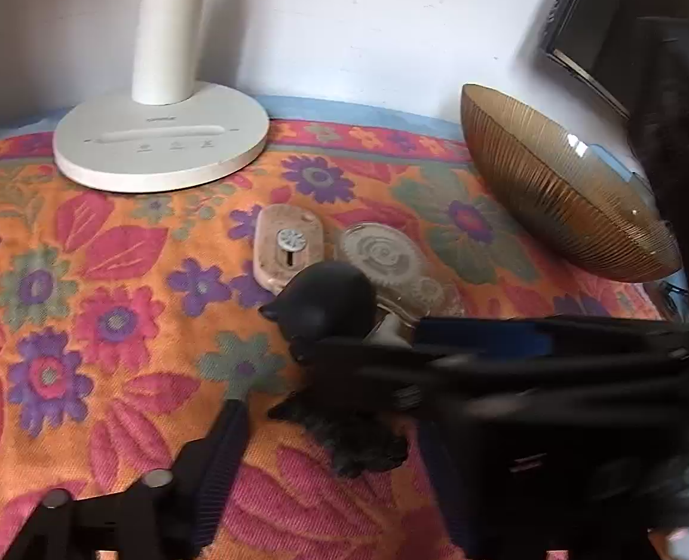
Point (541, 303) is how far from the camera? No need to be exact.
22 cm
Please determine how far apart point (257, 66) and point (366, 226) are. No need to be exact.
25 cm
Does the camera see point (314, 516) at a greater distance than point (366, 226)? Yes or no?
No
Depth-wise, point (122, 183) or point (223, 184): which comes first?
Point (122, 183)
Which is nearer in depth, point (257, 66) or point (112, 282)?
Point (112, 282)
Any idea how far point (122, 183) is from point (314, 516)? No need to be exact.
19 cm
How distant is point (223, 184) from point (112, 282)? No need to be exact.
9 cm
